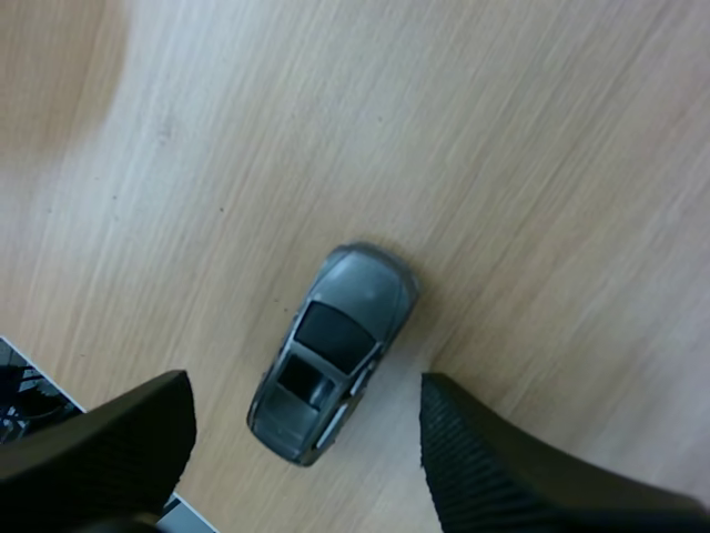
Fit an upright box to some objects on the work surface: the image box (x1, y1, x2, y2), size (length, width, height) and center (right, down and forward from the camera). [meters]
gray toy car: [247, 242, 418, 466], [0.056, 0.022, 0.016], [-0.005, 0.021, 0.104] m

